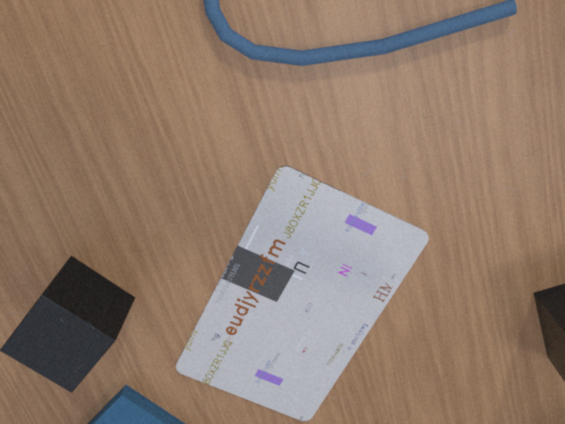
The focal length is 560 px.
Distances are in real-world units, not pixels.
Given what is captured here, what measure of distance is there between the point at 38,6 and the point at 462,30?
11.6 cm

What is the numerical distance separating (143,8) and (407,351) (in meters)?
0.140

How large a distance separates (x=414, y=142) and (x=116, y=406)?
0.448ft

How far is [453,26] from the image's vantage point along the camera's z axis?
152 mm

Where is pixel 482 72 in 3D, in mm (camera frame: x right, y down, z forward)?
(57, -40, 161)

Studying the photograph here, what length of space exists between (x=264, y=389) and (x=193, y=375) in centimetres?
2.6

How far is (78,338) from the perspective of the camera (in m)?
0.166

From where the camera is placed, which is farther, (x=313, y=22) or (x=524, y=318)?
(x=524, y=318)

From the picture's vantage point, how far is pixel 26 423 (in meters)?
0.210

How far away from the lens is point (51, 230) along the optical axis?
0.590 feet

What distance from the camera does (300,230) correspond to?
179 millimetres

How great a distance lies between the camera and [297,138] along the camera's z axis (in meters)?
0.168

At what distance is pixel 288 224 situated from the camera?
0.178 meters

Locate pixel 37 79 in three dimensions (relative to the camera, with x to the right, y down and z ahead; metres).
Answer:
(-0.070, -0.038, 0.162)

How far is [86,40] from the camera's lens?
0.516 ft

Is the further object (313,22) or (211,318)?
(211,318)
